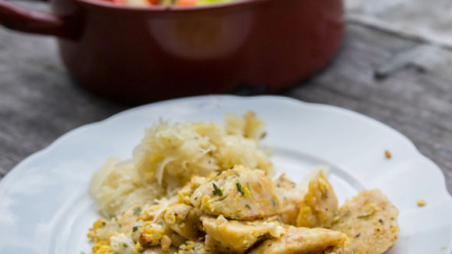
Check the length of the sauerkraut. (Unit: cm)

Approx. 10.1 cm

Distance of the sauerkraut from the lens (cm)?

Approx. 61.4 cm

